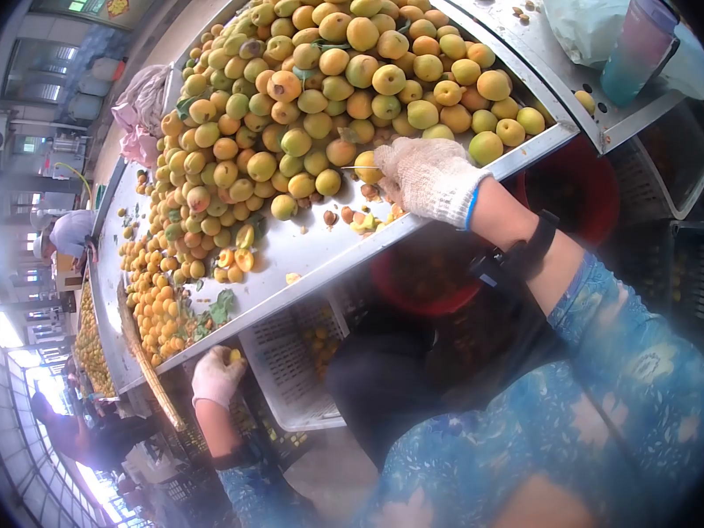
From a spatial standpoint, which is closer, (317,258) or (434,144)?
(434,144)

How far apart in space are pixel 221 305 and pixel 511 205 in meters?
0.568

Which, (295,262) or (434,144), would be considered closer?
(434,144)

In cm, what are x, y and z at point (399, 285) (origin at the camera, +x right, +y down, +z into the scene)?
(11.3, 5.2, 64.1)

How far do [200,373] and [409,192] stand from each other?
391mm

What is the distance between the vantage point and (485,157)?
0.302 meters

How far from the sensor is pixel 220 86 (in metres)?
0.376

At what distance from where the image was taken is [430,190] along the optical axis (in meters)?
0.248

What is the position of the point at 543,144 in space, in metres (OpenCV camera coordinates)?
(0.243, -0.149, 0.256)

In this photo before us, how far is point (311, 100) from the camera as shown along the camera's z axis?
1.112 ft

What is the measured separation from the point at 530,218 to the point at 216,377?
0.443 metres

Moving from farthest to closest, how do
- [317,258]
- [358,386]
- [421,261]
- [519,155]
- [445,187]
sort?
[421,261] > [317,258] > [358,386] > [519,155] > [445,187]

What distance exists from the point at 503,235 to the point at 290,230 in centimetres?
36.0

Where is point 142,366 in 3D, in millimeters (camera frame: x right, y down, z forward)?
(-730, 362, 695)

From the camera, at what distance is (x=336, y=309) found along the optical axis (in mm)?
583

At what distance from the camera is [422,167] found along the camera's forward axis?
0.249 meters

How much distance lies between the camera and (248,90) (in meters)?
0.374

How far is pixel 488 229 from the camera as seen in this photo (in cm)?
22.8

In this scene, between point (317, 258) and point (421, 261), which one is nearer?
point (317, 258)

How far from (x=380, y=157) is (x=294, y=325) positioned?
74.7 centimetres

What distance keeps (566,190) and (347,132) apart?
559mm

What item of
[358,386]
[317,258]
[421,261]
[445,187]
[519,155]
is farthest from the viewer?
[421,261]

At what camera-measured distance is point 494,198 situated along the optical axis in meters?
0.220
